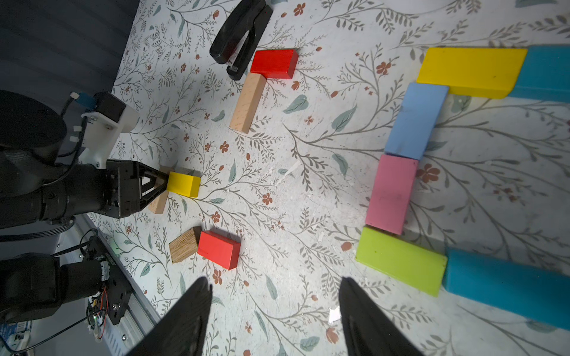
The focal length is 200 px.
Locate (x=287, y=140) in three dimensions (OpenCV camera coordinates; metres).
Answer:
(0.014, -0.039, 0.247)

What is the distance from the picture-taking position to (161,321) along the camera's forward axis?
68 millimetres

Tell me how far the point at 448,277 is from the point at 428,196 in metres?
0.06

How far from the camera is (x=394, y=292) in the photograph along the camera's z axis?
174 mm

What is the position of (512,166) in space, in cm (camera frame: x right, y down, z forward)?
(17.7, -0.6, 15.0)

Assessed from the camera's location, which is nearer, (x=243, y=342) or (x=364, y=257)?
(x=364, y=257)

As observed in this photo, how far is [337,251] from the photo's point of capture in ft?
0.66

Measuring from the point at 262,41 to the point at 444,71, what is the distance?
22.5cm

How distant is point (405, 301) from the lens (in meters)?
0.17

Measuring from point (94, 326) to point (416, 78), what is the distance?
0.66 metres

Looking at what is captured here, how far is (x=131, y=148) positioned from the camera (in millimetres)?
429

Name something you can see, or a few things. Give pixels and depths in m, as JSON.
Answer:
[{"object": "black stapler", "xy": [238, 33], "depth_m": 0.265}, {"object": "light wood block", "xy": [248, 103], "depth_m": 0.266}, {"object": "dark wood block", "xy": [185, 245], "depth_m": 0.287}]

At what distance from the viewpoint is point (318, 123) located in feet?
0.76

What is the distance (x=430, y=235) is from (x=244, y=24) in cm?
30.6

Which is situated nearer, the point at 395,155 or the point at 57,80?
the point at 395,155

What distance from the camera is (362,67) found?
0.702 feet

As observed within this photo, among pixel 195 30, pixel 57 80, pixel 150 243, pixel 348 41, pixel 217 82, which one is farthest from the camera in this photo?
pixel 57 80

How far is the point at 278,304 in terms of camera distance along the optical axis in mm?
223
